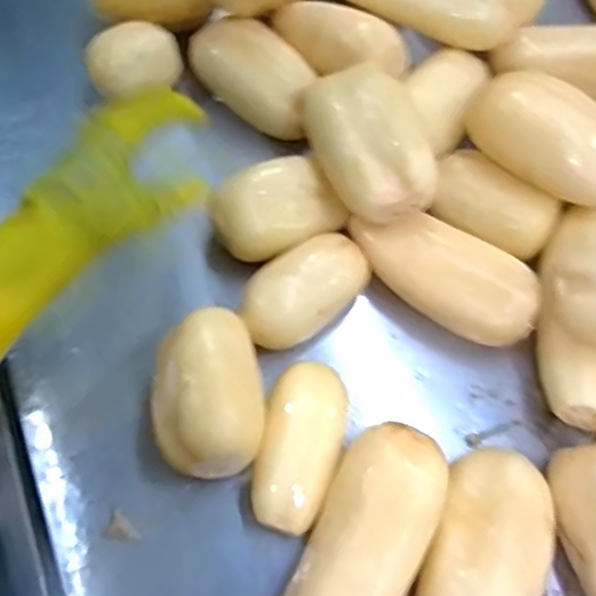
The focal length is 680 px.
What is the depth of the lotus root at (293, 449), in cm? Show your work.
Opposite edges: (321, 363), (281, 532)
Physical span ≈ 12.8 cm
Span in pixels = √((321 − 281)² + (532 − 363)²) = 174 px
Depth = focal length × physical span / span in pixels = 680 × 12.8 / 174 = 50.0 cm
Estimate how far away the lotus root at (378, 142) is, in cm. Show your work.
Opposite edges: (340, 70), (395, 219)
Physical span ≈ 12.9 cm
Span in pixels = √((395 − 340)² + (219 − 70)²) = 159 px
Depth = focal length × physical span / span in pixels = 680 × 12.9 / 159 = 55.2 cm
